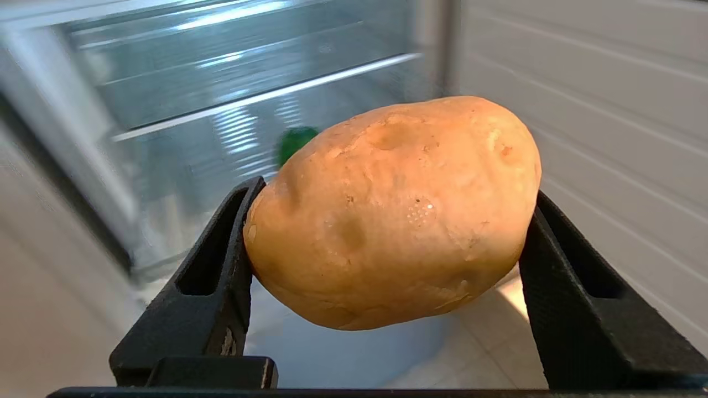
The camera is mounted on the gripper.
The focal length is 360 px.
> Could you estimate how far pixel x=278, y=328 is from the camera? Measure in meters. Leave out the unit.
0.783
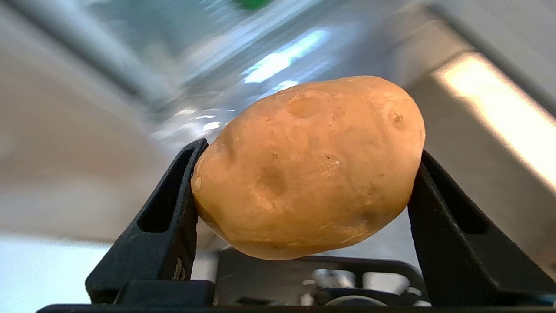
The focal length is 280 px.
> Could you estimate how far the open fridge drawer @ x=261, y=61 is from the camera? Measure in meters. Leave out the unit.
0.572
